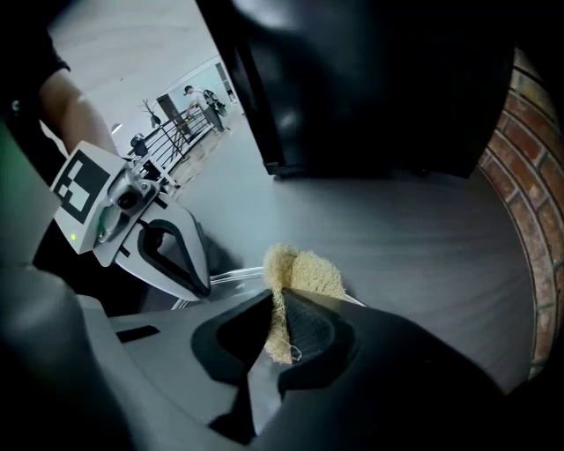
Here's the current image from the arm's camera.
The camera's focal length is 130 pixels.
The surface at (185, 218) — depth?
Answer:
123 mm
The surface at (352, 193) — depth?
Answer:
181 mm
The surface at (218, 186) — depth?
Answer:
271 mm
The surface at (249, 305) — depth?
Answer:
77 mm
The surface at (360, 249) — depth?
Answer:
138 mm
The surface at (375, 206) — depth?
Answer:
160 mm
